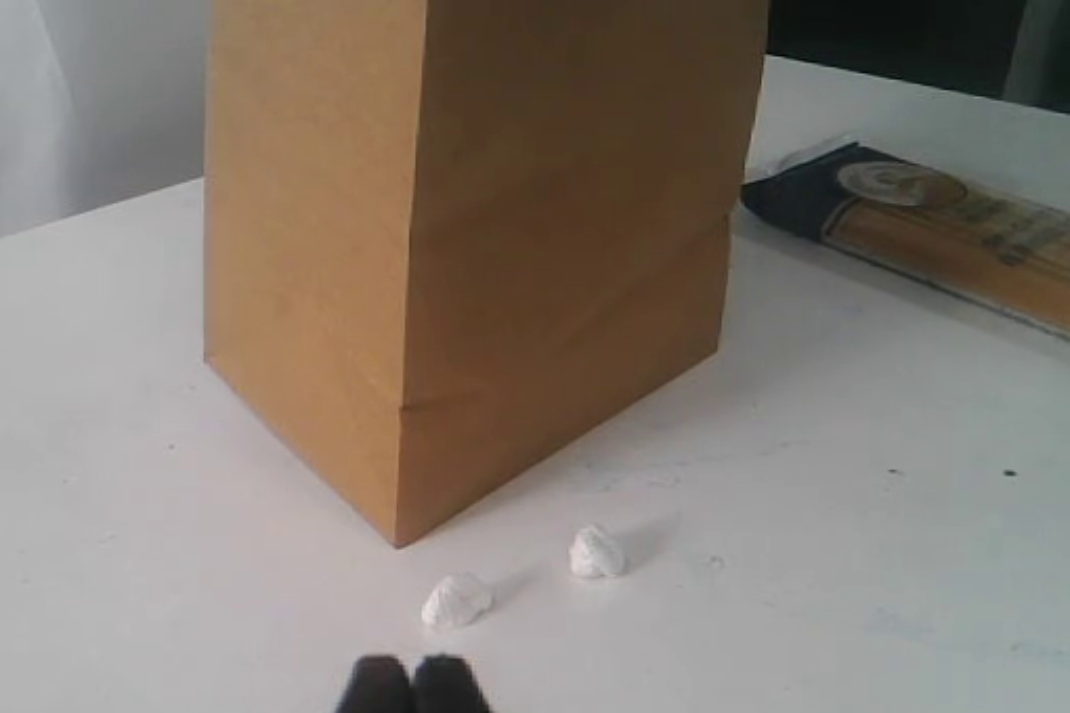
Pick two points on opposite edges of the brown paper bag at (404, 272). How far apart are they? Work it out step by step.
Real span ~ 23.2 cm
Endpoints: (208, 272), (724, 272)
Span in the image = 724 - 208 = 516 px
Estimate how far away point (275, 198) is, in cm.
39.0
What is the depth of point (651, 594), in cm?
37.5
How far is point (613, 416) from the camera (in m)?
0.472
